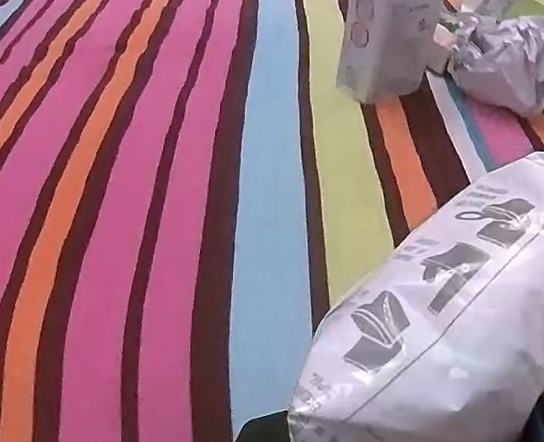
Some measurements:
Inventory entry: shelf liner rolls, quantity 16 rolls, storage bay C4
**which one closer to camera, pixel x=519, y=115 or pixel x=455, y=278? Format: JSON**
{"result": "pixel x=455, y=278"}

**How far from the white plastic bag seen at x=480, y=328 is pixel x=178, y=424? Give it in inches. Format: JSON**
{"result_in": 5}

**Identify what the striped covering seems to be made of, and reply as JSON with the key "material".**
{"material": "fabric"}

**How much farther into the scene does pixel x=178, y=424 lie than the white plastic bag seen at x=480, y=328? Give it in inches. Format: JSON**
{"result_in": 4}

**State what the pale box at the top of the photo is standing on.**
the striped cloth

**Please identify which of pixel x=6, y=74 and pixel x=347, y=220 is nearest the camera. Format: JSON**
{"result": "pixel x=347, y=220"}

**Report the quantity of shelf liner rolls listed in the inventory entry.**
16 rolls

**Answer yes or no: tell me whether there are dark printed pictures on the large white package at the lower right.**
Yes, there are.

